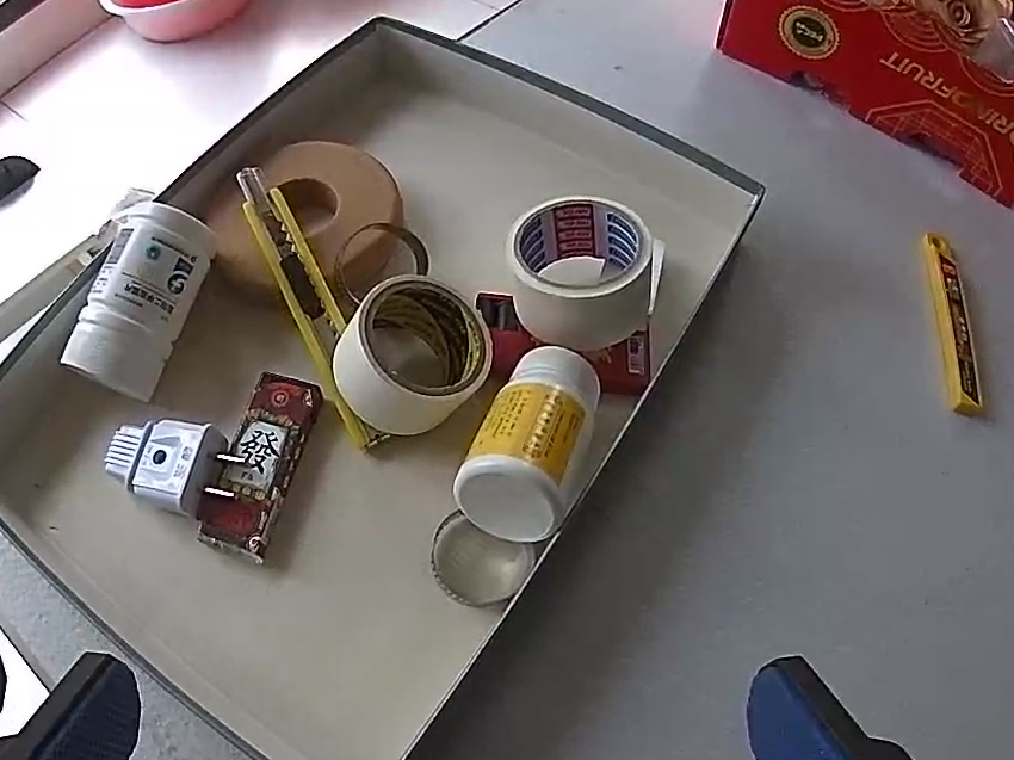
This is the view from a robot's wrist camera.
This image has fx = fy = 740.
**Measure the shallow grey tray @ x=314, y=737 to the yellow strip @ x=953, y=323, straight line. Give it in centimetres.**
Roughly 32.5 cm in a straight line.

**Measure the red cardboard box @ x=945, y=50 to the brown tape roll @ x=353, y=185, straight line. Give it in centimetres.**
Roughly 31.2 cm in a straight line.

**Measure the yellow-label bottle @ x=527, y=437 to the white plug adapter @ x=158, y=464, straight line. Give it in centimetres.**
Roughly 12.9 cm in a straight line.

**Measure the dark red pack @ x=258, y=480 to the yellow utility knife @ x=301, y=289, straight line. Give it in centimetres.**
Roughly 7.2 cm in a straight line.

